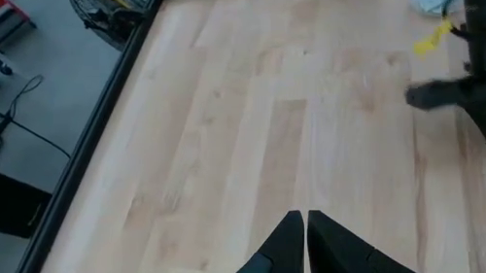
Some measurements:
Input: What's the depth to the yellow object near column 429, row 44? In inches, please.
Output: 17.2 inches
